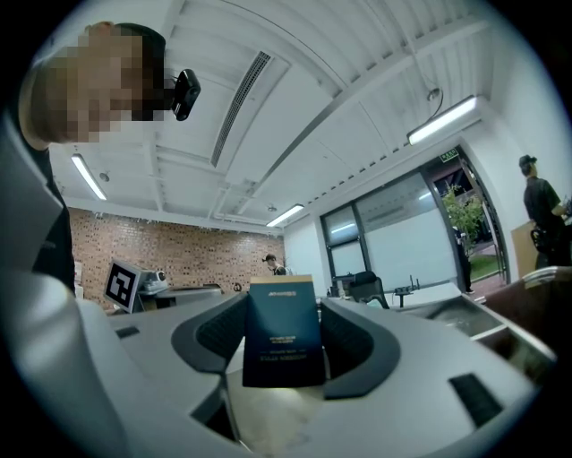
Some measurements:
Q1. The spot at (x=255, y=106) — depth (feet)? Round it.
A1. 3 ft

Q2. Quick one: depth of the spot at (x=225, y=265) (feet)? Round it.
A2. 11 ft

Q3. Please tell me the depth of the spot at (x=362, y=182) as seen from the camera. [feet] Round it.
A3. 8 ft

